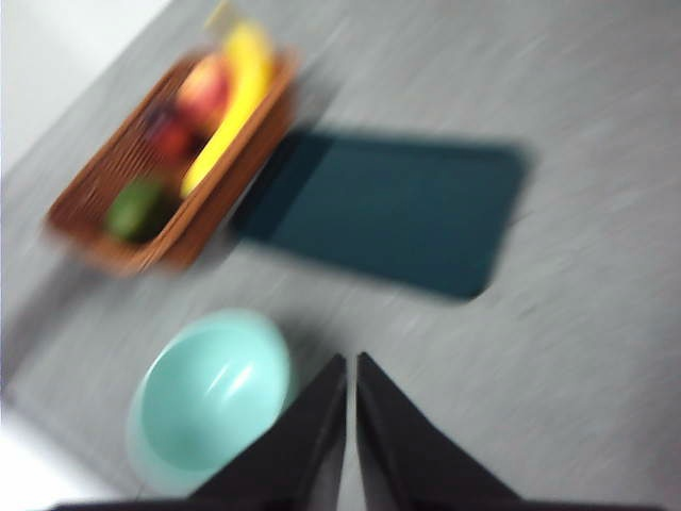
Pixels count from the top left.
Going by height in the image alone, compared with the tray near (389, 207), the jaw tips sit lower.
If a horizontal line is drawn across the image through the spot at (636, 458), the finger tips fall above it.
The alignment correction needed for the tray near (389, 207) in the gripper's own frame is 1 inch right and 2 inches down.
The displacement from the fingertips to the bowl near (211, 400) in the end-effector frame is 4 inches left, 7 inches down and 8 inches forward.
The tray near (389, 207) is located 13 inches from the end effector's fingertips.
